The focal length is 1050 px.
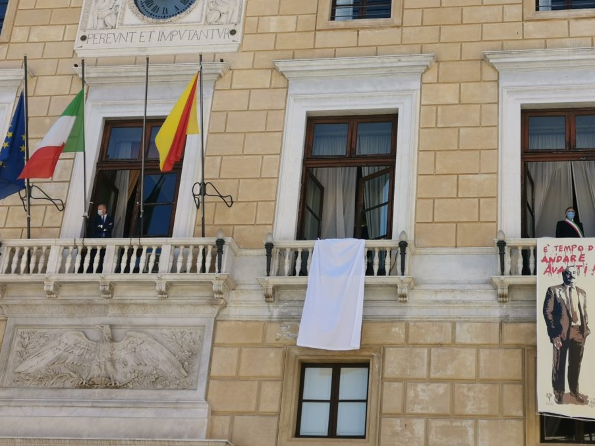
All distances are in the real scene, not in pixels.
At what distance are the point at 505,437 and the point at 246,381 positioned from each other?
3.82 meters

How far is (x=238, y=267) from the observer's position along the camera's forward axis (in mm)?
16157

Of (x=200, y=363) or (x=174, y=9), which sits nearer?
(x=200, y=363)

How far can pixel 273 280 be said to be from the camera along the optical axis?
15.6m

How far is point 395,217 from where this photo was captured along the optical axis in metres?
15.9

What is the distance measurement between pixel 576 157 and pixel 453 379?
13.2ft

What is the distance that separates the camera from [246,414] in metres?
15.2

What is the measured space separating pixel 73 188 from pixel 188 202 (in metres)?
2.00

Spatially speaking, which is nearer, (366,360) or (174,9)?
(366,360)

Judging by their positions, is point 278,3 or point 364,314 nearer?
point 364,314

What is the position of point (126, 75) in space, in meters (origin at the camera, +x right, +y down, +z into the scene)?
(-2.90, -2.51, 18.00)

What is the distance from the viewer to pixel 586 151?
15925mm

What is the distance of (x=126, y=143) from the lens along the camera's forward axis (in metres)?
17.9

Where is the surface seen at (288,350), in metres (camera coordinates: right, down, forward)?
(-0.13, 1.87, 15.43)

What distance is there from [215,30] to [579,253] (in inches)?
295

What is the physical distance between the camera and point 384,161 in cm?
1662

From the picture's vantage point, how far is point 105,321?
638 inches

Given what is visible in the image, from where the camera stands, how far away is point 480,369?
14733 millimetres

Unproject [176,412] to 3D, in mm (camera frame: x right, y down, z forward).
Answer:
(-1746, 2734, 15346)

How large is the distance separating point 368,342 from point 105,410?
3.97 meters

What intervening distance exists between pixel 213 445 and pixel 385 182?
4.92 metres
